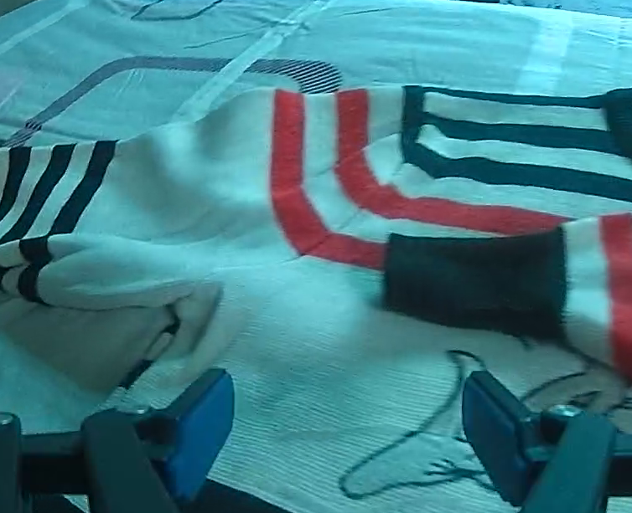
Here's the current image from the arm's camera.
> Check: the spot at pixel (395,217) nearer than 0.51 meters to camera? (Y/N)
Y
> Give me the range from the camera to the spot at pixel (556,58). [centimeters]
The depth is 40.1 centimeters.
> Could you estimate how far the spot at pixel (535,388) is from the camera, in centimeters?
The depth is 20.8 centimeters.
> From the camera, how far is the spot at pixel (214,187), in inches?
About 13.1 inches.
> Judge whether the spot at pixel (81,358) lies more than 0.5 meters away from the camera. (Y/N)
N
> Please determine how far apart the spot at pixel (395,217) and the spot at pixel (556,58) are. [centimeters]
20.8 centimeters or so.
